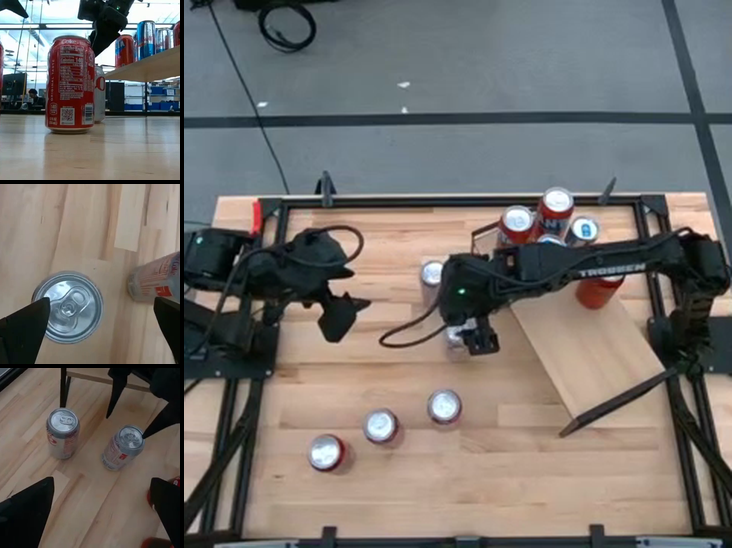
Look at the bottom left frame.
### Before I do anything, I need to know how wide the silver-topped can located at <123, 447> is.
5.8 cm.

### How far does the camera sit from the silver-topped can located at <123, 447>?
30.8 cm.

